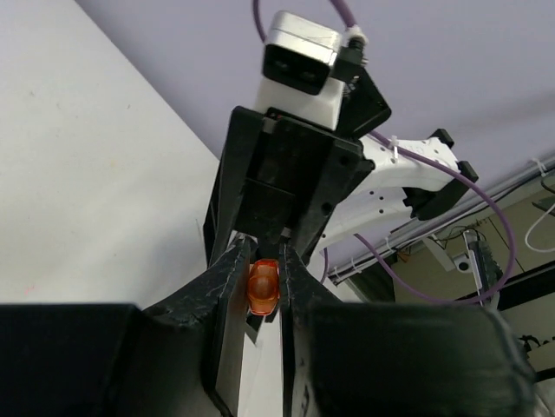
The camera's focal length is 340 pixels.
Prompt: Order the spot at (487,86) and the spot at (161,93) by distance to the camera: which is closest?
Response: spot at (487,86)

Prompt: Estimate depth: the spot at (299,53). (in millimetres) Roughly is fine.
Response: 194

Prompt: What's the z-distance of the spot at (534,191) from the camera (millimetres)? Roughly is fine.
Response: 708

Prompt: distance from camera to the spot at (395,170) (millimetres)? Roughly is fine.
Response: 420

